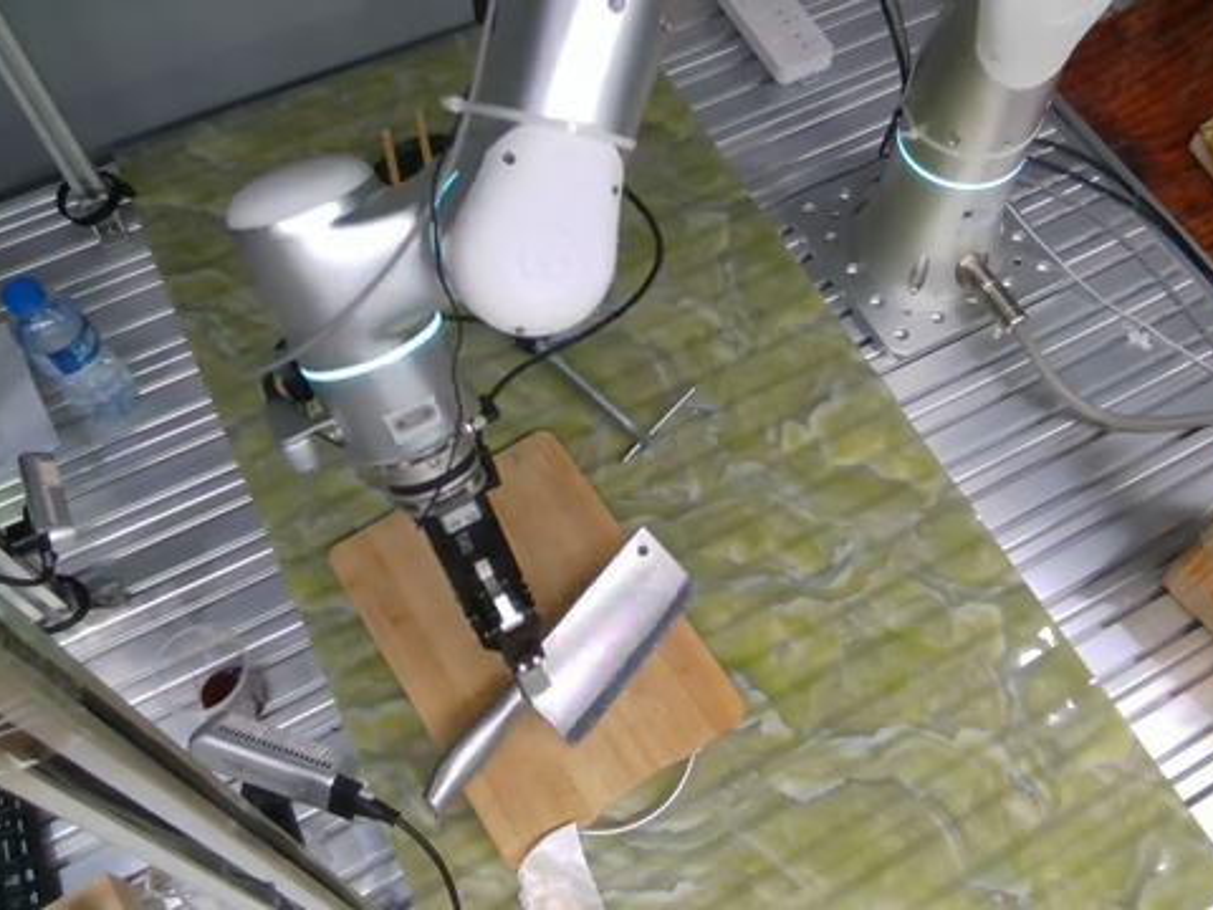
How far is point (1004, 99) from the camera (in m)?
0.985
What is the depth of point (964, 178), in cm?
107.1
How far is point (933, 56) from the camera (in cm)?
99.9
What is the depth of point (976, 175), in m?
1.067
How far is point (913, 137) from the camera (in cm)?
106.9
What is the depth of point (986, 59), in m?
0.946
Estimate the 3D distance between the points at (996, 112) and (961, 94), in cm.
3.5
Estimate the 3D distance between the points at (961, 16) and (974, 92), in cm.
6.8
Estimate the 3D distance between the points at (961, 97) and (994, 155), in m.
0.076
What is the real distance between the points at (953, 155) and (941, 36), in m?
0.110
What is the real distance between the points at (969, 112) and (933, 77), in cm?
4.3
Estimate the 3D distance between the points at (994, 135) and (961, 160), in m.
0.040
